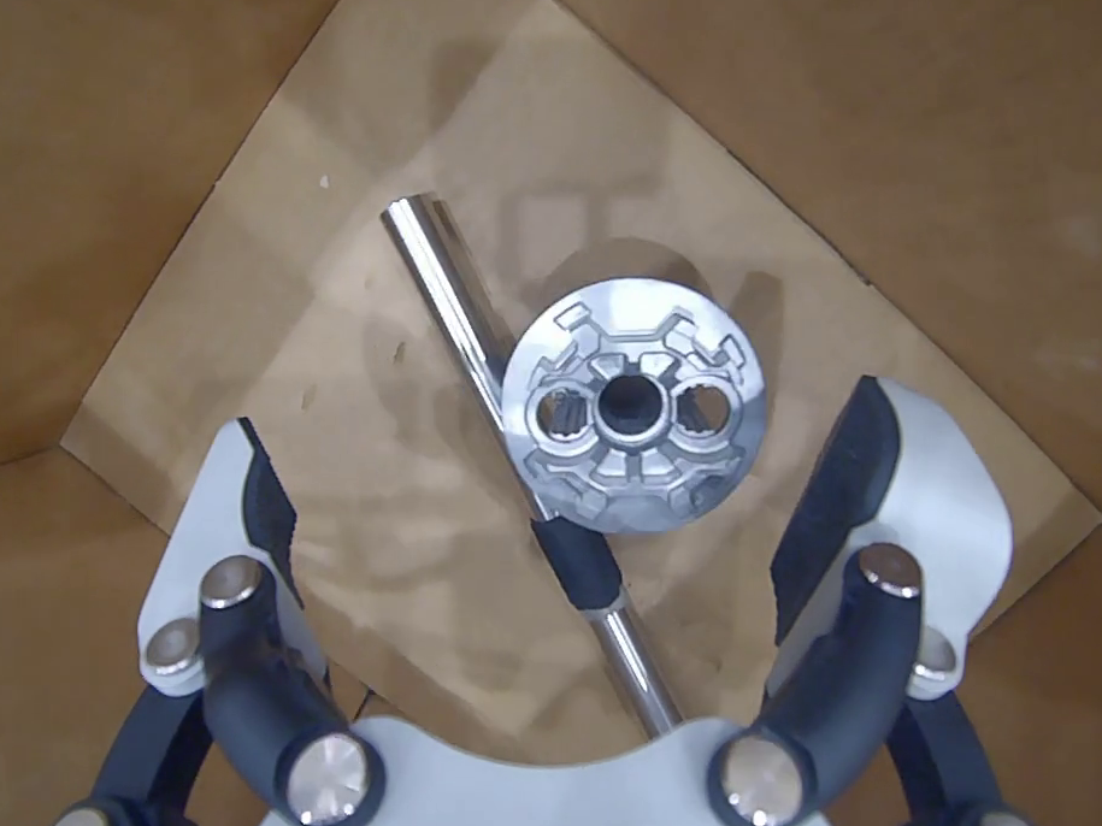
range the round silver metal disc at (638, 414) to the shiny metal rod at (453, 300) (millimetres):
73
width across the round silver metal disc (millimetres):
55
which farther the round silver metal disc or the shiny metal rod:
shiny metal rod
